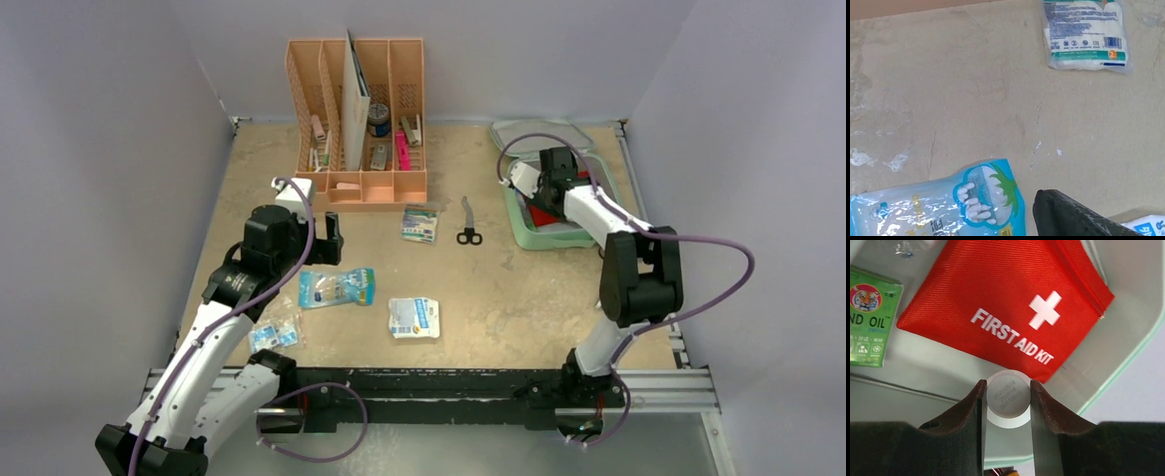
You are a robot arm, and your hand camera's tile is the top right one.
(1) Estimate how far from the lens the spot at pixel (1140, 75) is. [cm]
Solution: 40.5 centimetres.
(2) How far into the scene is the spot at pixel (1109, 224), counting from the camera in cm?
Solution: 11.0 centimetres.
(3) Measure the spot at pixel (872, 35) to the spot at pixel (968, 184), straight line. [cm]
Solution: 17.2 centimetres.
